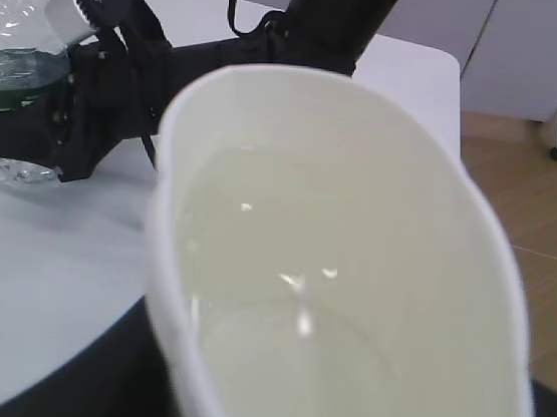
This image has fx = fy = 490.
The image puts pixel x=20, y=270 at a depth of 32.3 centimeters.
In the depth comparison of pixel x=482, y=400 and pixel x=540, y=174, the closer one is pixel x=482, y=400.
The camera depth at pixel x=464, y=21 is 168.6 centimeters.
